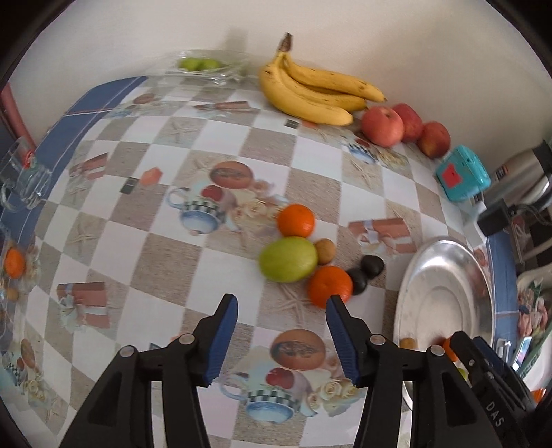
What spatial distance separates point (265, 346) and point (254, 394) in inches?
1.89

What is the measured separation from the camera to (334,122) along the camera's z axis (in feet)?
0.949

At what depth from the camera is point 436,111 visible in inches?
12.61

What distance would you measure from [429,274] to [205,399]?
0.290 meters

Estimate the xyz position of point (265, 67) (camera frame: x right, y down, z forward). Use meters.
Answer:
(-0.018, -0.257, 0.276)

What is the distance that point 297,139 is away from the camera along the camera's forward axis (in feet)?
0.907

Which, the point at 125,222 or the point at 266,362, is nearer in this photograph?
the point at 266,362

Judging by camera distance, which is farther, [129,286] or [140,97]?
[140,97]

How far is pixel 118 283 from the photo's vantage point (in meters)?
0.166

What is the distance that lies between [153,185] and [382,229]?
279 mm

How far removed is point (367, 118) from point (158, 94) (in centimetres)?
38.1

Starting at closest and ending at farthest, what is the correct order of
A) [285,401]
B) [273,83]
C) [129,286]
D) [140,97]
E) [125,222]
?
[285,401] → [129,286] → [125,222] → [273,83] → [140,97]

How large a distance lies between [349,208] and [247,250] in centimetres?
12.6

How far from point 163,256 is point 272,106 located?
0.922 feet

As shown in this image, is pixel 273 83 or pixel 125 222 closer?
pixel 125 222

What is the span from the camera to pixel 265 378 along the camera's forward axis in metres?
0.149

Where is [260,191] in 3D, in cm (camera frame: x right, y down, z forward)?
(-1.7, -3.6, 23.4)

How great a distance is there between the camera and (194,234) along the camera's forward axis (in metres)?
0.203

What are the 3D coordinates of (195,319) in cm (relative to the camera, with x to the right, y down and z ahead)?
(-7.2, 8.3, 16.6)

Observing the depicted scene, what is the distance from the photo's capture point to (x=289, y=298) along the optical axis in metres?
0.187

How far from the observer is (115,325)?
14.7 centimetres

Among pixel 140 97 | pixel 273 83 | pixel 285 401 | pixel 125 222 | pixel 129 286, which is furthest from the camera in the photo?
pixel 140 97

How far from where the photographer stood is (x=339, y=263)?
209mm
